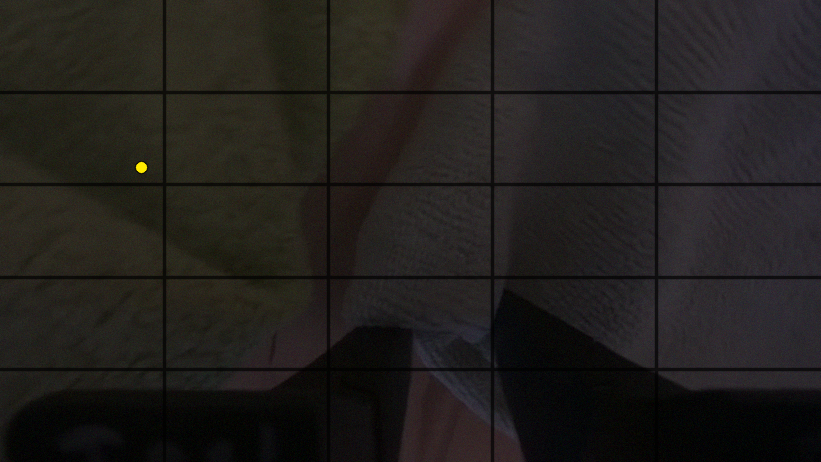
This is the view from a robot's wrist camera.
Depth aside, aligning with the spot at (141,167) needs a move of 6.4 cm left and 3.9 cm up.
